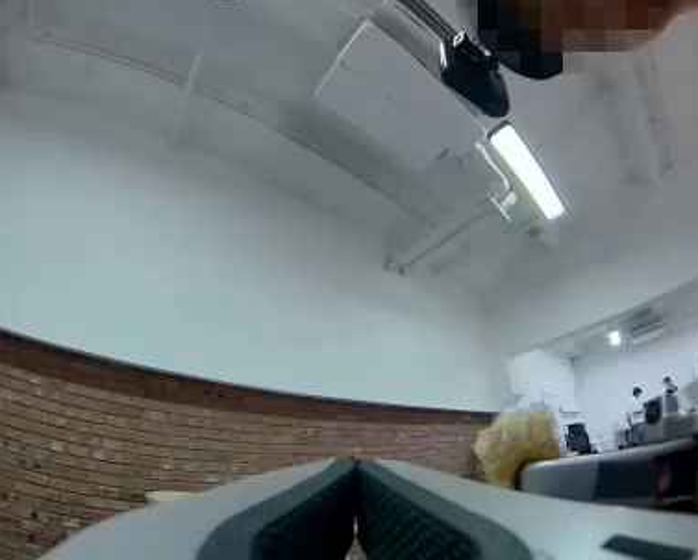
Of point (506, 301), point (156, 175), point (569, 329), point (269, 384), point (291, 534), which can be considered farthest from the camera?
point (506, 301)

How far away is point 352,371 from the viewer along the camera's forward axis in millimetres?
1993

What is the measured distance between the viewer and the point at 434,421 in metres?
2.472

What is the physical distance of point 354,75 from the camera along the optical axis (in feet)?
4.791

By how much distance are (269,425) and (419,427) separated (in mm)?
1455

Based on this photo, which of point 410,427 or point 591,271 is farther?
point 591,271

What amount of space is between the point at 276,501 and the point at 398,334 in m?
2.546

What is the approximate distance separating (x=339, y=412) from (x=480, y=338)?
8.329 feet

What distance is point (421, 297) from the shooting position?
304.5cm

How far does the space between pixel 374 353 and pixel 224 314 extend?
1210 mm

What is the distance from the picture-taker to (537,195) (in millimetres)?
2201

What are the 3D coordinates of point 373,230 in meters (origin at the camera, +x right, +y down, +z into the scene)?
(0.259, -0.536, 3.040)

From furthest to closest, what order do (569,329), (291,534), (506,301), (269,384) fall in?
1. (506,301)
2. (569,329)
3. (269,384)
4. (291,534)

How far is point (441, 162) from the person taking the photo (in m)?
2.447

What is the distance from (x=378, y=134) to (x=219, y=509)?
6.522 ft

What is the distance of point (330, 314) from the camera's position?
7.002ft

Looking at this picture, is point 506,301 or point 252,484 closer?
point 252,484

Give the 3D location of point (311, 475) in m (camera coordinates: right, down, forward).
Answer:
(-0.014, 0.071, 0.087)

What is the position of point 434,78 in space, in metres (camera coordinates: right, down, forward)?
(0.486, -1.197, 1.470)

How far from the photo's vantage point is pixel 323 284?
7.317 ft

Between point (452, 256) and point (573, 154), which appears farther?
point (452, 256)

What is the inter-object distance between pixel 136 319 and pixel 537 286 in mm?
4260

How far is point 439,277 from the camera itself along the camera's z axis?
3.563 metres
